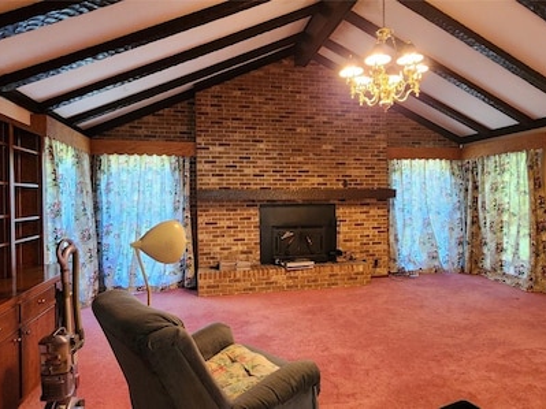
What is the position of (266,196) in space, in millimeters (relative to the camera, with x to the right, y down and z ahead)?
(-91, -112, 5662)

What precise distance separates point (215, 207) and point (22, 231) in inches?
97.0

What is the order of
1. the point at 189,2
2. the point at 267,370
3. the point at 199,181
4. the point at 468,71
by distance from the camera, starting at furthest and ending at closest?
the point at 199,181, the point at 468,71, the point at 189,2, the point at 267,370

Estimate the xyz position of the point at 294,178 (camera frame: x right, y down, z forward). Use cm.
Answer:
(32, -37, 595)

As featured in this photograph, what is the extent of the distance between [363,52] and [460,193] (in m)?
2.93

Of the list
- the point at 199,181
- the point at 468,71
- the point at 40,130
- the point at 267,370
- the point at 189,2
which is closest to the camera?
the point at 267,370

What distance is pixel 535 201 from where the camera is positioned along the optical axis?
5262 millimetres

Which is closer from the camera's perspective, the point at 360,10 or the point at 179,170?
the point at 360,10

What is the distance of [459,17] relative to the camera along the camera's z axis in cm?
381

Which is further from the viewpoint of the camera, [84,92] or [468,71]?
[468,71]

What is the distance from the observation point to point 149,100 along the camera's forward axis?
5357 mm

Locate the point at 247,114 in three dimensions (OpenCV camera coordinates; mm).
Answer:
(-361, -1262, 5811)

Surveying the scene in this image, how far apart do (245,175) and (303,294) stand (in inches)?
71.0

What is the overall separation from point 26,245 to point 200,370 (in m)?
2.89

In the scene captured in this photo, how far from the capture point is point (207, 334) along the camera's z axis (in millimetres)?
2367

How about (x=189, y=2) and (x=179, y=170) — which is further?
(x=179, y=170)

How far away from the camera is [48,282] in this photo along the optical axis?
9.71ft

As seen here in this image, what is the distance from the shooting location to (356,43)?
5063mm

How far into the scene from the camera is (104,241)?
545 cm

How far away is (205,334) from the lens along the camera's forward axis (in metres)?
2.36

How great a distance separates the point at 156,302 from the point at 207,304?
0.62 m

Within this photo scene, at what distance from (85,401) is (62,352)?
0.94 m

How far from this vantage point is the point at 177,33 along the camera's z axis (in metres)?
3.31
